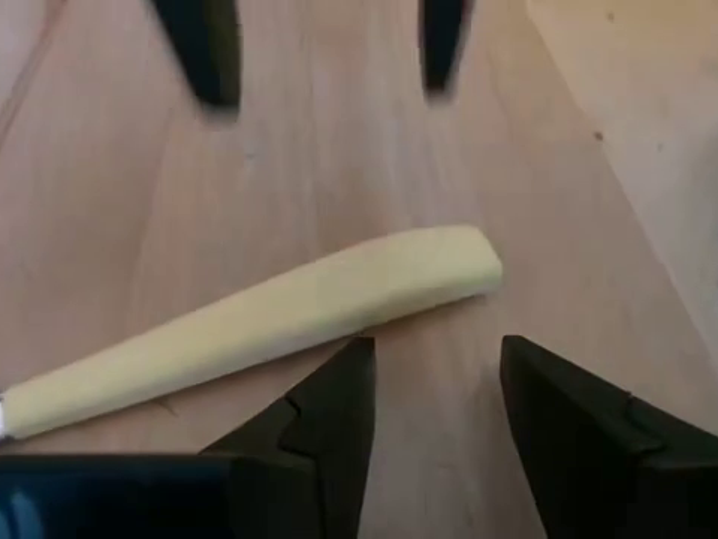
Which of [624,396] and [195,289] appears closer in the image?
[624,396]

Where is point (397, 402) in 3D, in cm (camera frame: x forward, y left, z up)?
(10.1, -0.8, -2.8)

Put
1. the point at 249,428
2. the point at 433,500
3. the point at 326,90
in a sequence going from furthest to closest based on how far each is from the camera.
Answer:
the point at 326,90 > the point at 433,500 > the point at 249,428

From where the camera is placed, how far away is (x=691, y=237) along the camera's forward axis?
0.120 metres

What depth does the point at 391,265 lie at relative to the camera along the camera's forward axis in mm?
104

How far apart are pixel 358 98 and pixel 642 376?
0.376ft

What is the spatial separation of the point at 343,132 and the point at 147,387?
0.088 m

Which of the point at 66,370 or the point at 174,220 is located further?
the point at 174,220

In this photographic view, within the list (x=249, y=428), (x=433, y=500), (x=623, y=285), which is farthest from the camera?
(x=623, y=285)

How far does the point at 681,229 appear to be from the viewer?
122mm

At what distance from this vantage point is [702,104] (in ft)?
0.514

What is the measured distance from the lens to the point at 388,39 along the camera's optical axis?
18.0 centimetres

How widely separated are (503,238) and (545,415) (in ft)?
0.170

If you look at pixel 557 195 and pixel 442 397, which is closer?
pixel 442 397

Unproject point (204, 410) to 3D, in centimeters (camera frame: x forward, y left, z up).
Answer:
(10.6, 3.3, -3.0)

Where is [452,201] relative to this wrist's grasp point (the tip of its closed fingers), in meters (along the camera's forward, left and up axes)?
(0.019, -0.007, 0.037)

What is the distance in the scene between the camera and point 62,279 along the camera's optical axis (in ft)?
0.391

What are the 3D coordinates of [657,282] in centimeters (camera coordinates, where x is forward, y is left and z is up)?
(11.2, -7.2, -0.3)

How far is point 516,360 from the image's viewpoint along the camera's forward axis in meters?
0.093

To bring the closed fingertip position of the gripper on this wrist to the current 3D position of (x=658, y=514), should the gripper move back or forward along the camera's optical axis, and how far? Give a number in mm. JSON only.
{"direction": "back", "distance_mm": 57}

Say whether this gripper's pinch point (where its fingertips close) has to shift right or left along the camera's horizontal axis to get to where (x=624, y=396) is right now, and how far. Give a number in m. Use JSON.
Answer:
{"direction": "right", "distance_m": 0.023}

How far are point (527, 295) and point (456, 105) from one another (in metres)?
0.073

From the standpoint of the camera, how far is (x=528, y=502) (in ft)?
0.298

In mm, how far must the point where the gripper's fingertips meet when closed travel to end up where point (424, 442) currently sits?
20

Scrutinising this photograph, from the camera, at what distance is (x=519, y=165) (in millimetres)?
136

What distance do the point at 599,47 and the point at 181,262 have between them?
0.167 m

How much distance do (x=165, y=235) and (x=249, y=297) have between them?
1.40 inches
